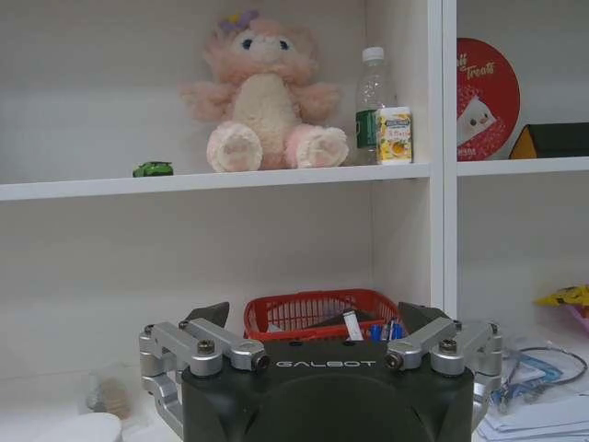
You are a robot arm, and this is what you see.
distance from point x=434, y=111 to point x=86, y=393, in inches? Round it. Approximately 27 inches.
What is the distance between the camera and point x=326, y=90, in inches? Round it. Approximately 23 inches.
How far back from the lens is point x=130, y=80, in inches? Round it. Approximately 25 inches.
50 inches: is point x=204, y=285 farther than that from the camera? No.
